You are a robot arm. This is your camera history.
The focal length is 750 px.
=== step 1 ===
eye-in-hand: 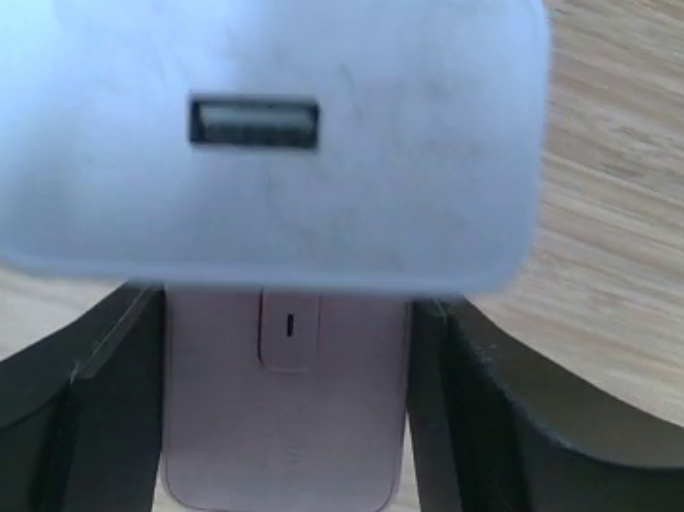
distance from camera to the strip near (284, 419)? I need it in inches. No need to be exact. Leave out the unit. 5
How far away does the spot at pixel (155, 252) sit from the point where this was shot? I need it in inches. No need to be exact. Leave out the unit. 3
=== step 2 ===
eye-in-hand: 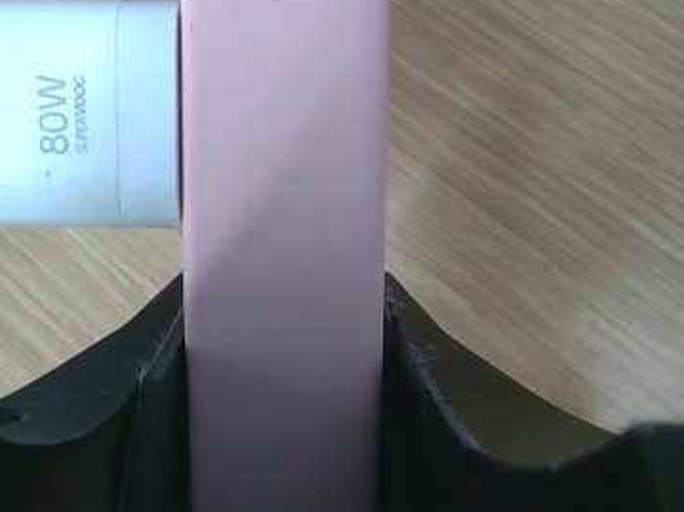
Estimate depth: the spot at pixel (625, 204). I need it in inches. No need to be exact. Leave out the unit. 10
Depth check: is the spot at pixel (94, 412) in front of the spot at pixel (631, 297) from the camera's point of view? Yes.
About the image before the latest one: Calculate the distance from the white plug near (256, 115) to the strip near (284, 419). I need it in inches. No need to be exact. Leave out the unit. 3
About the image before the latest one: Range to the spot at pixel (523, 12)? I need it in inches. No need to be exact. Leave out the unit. 3
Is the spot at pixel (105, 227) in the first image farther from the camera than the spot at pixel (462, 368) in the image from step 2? No.
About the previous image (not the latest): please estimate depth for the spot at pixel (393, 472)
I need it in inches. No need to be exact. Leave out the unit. 5
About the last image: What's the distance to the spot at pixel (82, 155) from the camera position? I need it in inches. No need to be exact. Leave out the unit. 4
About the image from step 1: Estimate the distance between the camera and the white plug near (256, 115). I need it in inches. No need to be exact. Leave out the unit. 3
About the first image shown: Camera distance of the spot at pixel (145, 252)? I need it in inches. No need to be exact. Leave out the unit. 3
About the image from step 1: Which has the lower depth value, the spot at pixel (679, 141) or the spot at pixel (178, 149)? spot at pixel (178, 149)
